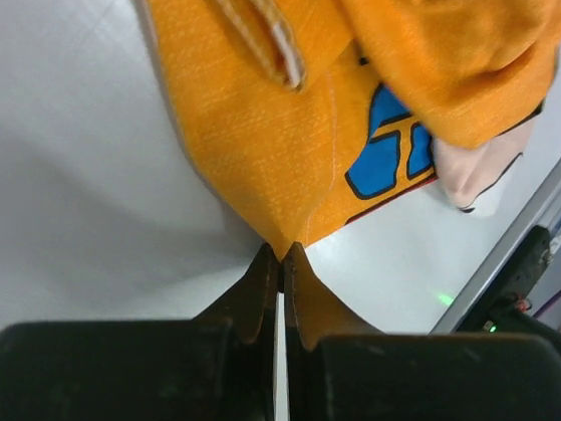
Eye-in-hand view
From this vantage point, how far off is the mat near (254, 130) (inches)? 4.3 inches
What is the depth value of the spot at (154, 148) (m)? 0.100 meters
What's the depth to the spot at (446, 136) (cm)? 13.9 centimeters
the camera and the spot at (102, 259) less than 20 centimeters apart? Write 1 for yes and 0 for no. 1
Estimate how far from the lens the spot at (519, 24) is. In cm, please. 11.2 centimeters
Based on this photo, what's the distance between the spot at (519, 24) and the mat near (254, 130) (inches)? 3.3 inches
